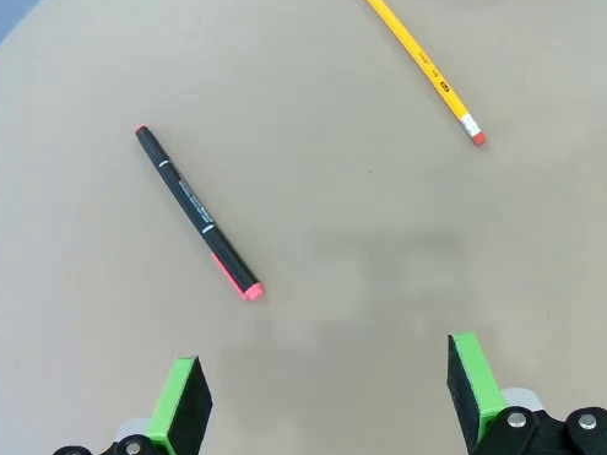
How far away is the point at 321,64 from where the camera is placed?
0.868 ft

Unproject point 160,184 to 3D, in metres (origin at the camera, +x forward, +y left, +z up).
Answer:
(0.278, 0.093, 0.028)

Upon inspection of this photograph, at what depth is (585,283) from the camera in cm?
22.0

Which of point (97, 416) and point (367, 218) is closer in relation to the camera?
point (367, 218)

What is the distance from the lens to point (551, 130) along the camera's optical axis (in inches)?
9.17

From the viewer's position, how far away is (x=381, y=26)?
0.260 meters

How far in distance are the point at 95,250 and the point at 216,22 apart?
0.583ft

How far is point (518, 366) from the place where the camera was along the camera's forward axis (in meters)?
0.223

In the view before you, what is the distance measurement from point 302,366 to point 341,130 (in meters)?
0.139

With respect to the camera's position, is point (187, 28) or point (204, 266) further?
point (187, 28)

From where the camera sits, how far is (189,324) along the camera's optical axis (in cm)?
26.3

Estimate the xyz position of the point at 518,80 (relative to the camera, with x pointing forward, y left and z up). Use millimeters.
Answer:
(240, -130, 90)

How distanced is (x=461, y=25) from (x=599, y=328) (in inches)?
8.02

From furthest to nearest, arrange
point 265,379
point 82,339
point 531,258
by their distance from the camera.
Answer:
1. point 82,339
2. point 265,379
3. point 531,258

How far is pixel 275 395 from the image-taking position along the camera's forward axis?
0.249m

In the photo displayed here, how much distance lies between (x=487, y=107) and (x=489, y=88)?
12mm

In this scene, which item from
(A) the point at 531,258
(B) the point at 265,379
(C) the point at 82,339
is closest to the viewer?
(A) the point at 531,258

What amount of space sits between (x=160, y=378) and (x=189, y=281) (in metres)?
0.067

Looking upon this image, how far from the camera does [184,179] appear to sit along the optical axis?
0.900ft

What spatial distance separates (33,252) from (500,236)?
0.321m

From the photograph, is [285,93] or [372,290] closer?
[372,290]

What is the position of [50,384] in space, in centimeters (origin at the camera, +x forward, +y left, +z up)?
(28.1, 18.9, -11.6)

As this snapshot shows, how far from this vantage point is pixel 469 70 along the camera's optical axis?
24.6 cm
